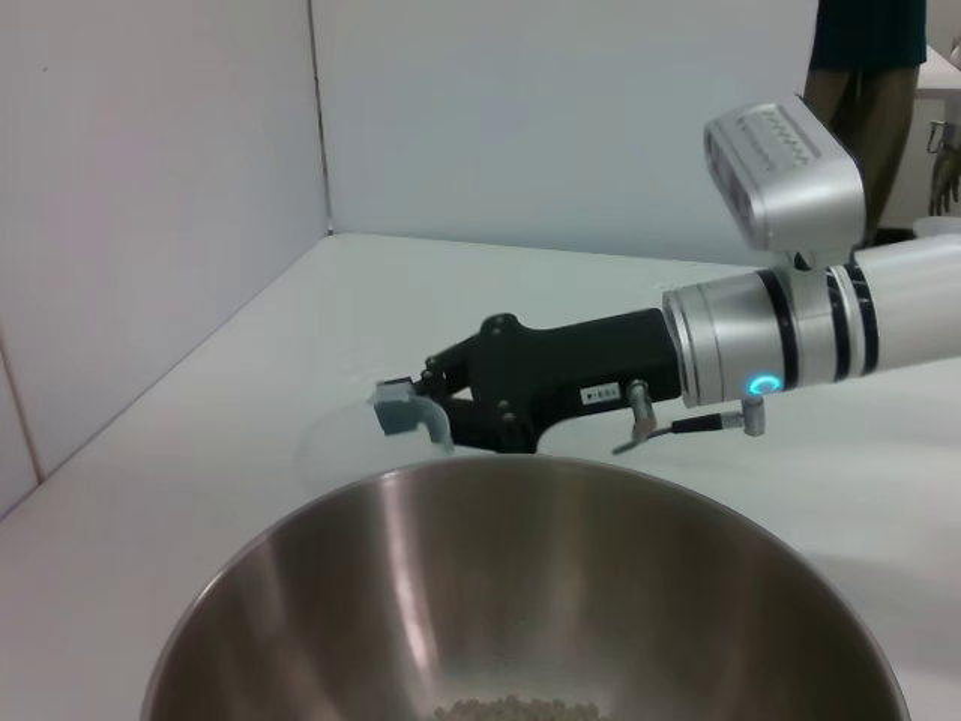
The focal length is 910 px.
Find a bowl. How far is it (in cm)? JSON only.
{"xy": [595, 592], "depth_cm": 37.3}
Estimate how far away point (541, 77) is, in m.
0.746
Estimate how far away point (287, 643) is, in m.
0.332
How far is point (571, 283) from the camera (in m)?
0.746
